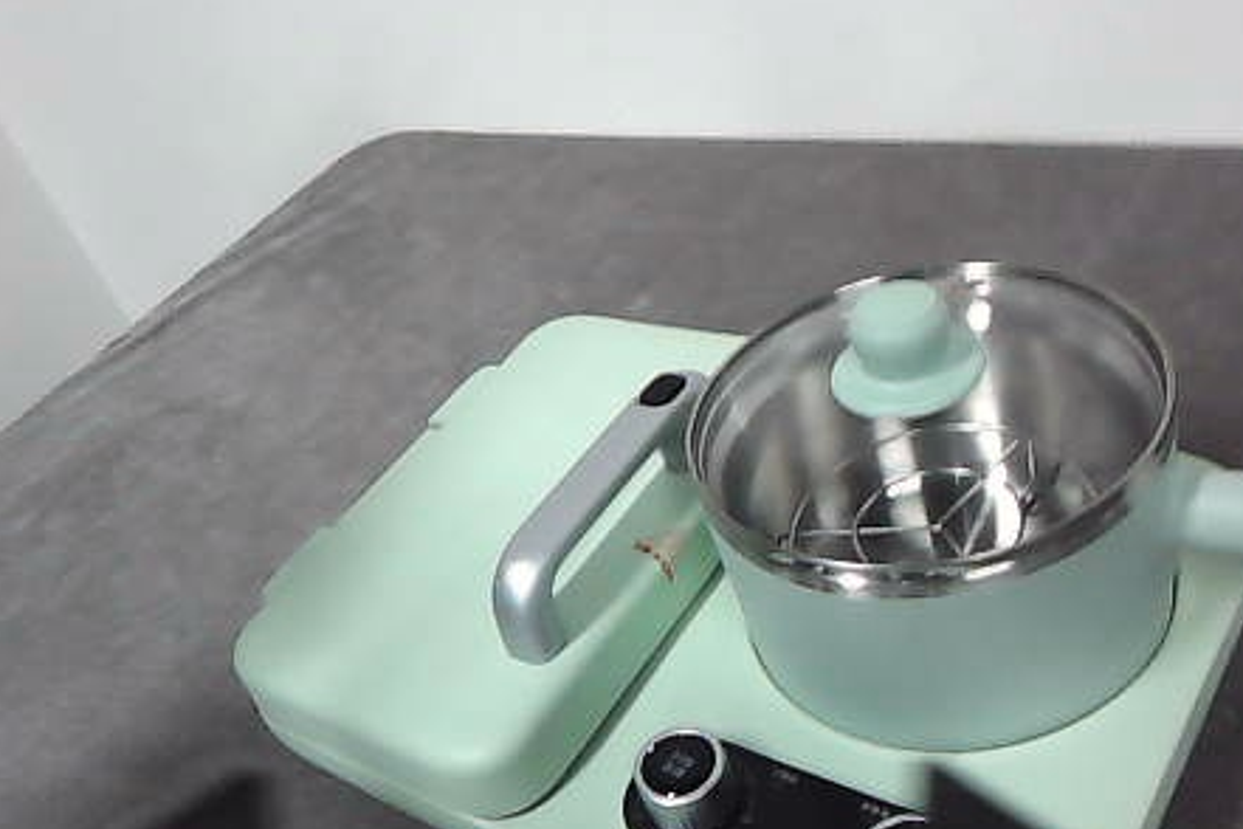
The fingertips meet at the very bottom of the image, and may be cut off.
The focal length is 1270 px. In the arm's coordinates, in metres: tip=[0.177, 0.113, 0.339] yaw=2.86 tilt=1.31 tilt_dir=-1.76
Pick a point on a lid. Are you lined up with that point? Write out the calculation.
Lid: pixel (948, 424)
Going straight down, the gripper lands: below the picture
Gap right in the picture: about 0.070 m
Gap up in the picture: about 0.273 m
Picture right, in the arm's axes = (cos(yaw), sin(yaw)) = (cos(2.86), sin(2.86)) = (-0.961, 0.278)
Picture up, in the arm's axes = (-sin(yaw), cos(yaw)) = (-0.278, -0.961)
Move = gap right * picture right + gap up * picture up = 0.070 * (-0.961, 0.278) + 0.273 * (-0.278, -0.961) = (-0.143, -0.243) m
Goal = tip + move = (0.177, 0.113) + (-0.143, -0.243) = (0.034, -0.130) m
Distance to move = sqrt((-0.143)^2 + (-0.243)^2) = 0.282 m
Lined up (within 0.02 m)? 0.282 >= 0.02, so no
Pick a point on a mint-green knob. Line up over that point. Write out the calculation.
Mint-green knob: pixel (911, 359)
Going straight down, the gripper lands: below the picture
Gap right in the picture: about 0.063 m
Gap up in the picture: about 0.269 m
Picture right, in the arm's axes = (cos(yaw), sin(yaw)) = (cos(2.86), sin(2.86)) = (-0.961, 0.278)
Picture up, in the arm's axes = (-sin(yaw), cos(yaw)) = (-0.278, -0.961)
Move = gap right * picture right + gap up * picture up = 0.063 * (-0.961, 0.278) + 0.269 * (-0.278, -0.961) = (-0.135, -0.241) m
Goal = tip + move = (0.177, 0.113) + (-0.135, -0.241) = (0.042, -0.128) m
Distance to move = sqrt((-0.135)^2 + (-0.241)^2) = 0.276 m
Lined up before moving (within 0.02 m)? 0.276 >= 0.02, so no
